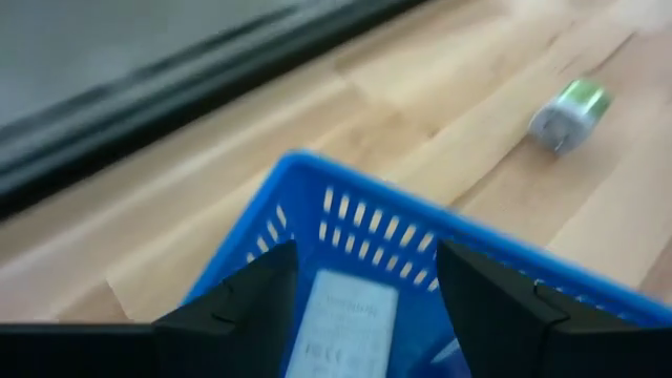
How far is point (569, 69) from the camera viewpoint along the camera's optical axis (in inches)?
10.09

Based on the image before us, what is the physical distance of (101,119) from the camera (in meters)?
0.183

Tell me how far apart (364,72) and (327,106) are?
4.2 centimetres

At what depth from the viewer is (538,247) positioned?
0.588ft

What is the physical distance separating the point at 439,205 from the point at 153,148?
0.162 meters

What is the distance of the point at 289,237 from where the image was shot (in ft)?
0.479

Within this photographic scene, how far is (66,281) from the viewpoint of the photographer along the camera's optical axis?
0.153 meters

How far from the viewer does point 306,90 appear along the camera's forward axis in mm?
220

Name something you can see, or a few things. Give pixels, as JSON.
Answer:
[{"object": "white labelled rectangle", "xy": [343, 319]}]

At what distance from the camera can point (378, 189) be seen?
0.395ft

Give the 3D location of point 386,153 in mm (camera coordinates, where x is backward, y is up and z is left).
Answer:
(-201, 22, -28)

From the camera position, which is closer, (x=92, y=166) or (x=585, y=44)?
(x=92, y=166)

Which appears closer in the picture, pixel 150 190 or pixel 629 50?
pixel 150 190

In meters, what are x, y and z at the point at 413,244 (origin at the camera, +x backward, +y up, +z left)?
(-0.134, -0.021, -0.029)

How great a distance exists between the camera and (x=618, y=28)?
288 mm

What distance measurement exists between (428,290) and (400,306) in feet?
0.049

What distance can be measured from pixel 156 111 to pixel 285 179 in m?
0.110

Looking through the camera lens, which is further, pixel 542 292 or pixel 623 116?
pixel 623 116
